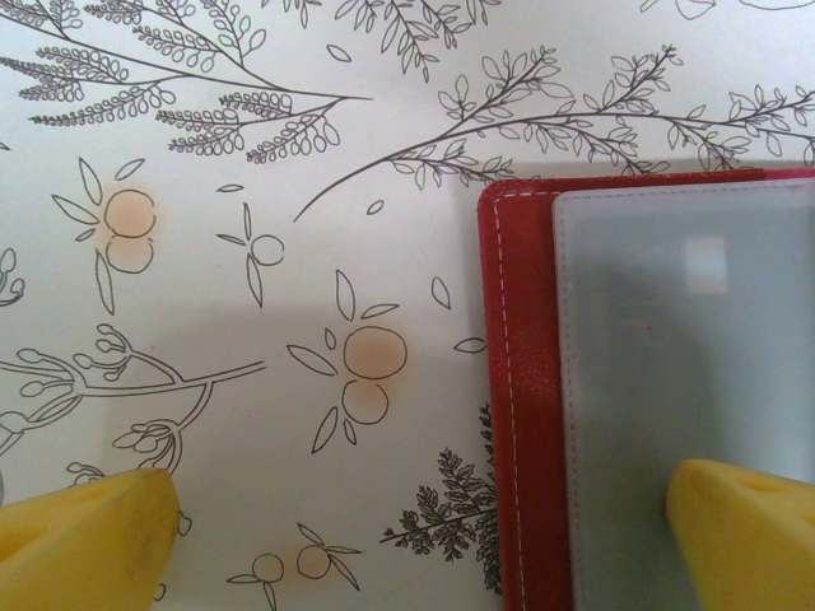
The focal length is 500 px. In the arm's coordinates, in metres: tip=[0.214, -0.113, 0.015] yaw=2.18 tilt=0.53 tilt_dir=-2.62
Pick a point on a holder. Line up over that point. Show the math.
Holder: at (522, 407)
Going straight down, the gripper lands at: (419, 479)
Gap right in the picture ≈ 0.019 m
Gap up in the picture ≈ 0.015 m
Picture right, in the arm's axes = (cos(yaw), sin(yaw)) = (cos(2.18), sin(2.18)) = (-0.572, 0.820)
Picture up, in the arm's axes = (-sin(yaw), cos(yaw)) = (-0.820, -0.572)
Move = gap right * picture right + gap up * picture up = 0.019 * (-0.572, 0.820) + 0.015 * (-0.820, -0.572) = (-0.023, 0.007) m
Goal = tip + move = (0.214, -0.113) + (-0.023, 0.007) = (0.191, -0.106) m
Length of the move = sqrt((-0.023)^2 + 0.007^2) = 0.024 m
Lined up before moving (within 0.02 m)? 0.024 >= 0.02, so no
